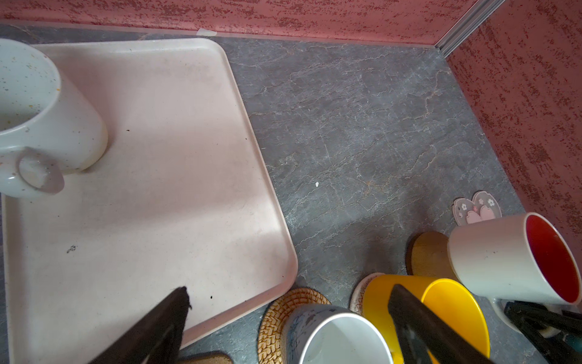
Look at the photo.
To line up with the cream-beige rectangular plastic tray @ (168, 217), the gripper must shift left.
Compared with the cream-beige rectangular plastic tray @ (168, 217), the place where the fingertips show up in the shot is lower.
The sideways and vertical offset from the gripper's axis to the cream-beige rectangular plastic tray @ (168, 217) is 14.4 cm left and 6.3 cm down.
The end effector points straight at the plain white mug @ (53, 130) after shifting 20.0 cm left and 4.5 cm up.
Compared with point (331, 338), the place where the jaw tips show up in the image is higher.
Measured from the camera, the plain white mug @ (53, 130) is 17.5 cm away.
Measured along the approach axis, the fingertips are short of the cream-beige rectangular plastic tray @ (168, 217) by 14.5 cm.
